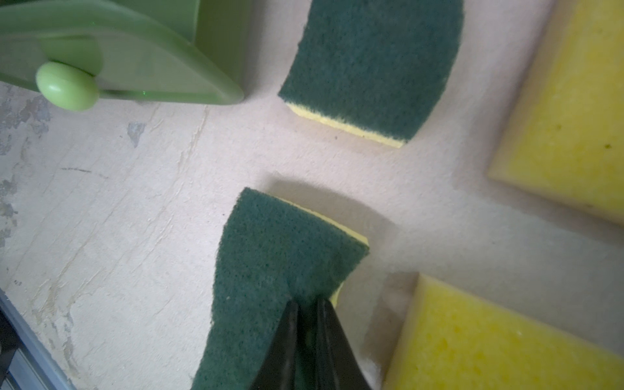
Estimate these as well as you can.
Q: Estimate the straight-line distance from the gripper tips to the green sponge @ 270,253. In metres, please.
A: 0.032
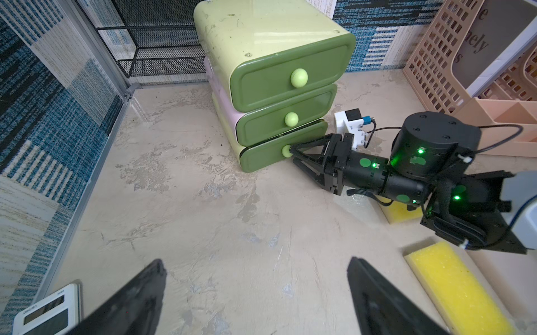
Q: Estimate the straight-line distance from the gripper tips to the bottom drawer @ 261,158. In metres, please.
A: 0.291
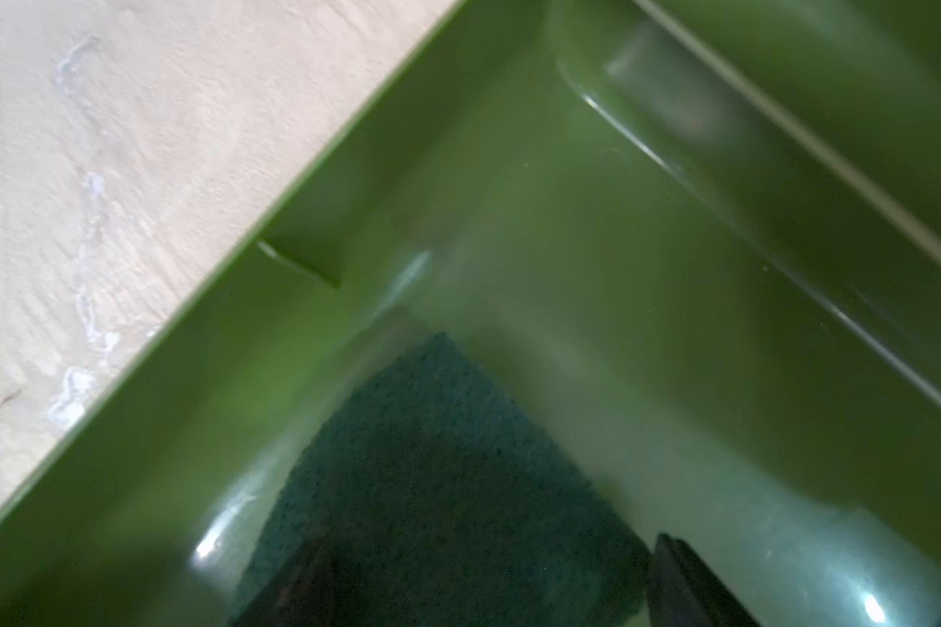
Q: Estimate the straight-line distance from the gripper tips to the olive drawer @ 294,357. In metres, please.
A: 0.065
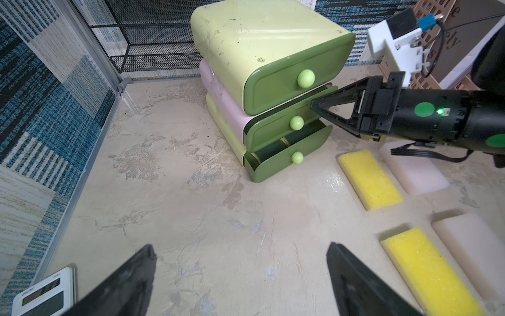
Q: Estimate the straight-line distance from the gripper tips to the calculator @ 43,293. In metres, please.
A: 0.385
